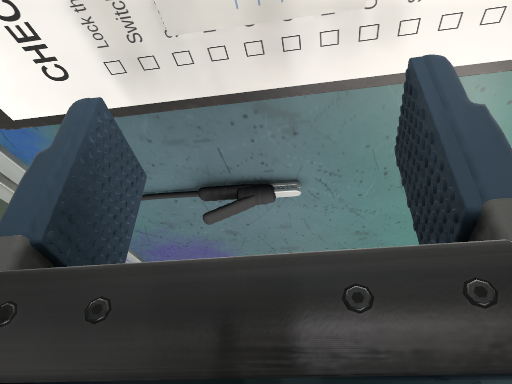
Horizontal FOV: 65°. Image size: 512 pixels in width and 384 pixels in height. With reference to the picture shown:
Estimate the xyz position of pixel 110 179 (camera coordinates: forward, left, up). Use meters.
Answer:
(0.121, 0.044, 0.004)

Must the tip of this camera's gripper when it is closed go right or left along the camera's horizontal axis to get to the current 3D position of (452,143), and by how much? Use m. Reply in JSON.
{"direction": "right", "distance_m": 0.042}

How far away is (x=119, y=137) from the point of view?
13.0 centimetres

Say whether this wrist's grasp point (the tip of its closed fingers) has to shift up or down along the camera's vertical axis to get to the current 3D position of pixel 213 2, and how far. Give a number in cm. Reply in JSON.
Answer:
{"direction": "up", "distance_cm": 4.8}

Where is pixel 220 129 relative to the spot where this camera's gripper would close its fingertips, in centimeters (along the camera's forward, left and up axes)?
(9.3, 2.0, 1.3)

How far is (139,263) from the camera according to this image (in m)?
0.07

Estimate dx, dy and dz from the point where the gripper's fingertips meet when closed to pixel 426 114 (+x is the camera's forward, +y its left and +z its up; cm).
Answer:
(-3.3, -4.1, -0.3)

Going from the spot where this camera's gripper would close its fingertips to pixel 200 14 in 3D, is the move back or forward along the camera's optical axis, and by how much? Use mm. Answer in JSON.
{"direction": "forward", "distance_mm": 21}

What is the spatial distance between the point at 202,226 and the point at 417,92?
257mm

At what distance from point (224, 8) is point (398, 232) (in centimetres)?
26.6

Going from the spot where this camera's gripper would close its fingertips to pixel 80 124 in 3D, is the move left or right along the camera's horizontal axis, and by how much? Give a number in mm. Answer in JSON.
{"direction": "left", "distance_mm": 50}

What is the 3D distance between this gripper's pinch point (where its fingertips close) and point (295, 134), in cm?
10.0

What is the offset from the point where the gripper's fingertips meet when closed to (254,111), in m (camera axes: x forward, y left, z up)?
(0.079, 0.001, 0.021)

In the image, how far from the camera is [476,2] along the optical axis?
14.9 cm

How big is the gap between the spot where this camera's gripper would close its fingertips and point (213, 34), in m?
0.06

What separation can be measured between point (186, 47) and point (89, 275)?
120 millimetres

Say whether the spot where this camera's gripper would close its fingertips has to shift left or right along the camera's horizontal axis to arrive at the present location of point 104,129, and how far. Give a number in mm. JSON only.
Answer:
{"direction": "left", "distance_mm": 46}

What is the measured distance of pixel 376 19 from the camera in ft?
0.51

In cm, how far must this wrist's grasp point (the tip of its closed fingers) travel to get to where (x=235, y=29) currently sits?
5.3

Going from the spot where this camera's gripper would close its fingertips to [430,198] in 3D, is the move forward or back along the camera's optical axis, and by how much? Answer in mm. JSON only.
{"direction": "back", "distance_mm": 32}
